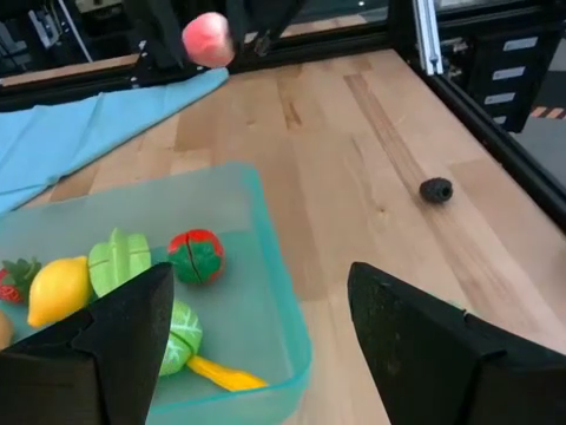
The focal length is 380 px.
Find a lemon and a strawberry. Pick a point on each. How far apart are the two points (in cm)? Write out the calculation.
Lemon: pixel (61, 288), depth ≈ 28.7 cm
Strawberry: pixel (14, 276), depth ≈ 31.1 cm
Difference in the image plane ≈ 5.0 cm
Depth difference = 31.1 - 28.7 = 2.4 cm
Total distance = √(difference in the image plane² + depth difference²) = √(5.0² + 2.4²) = 5.5 cm
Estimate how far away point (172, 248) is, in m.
0.296
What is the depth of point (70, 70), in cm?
74.8
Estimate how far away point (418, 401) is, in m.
0.074
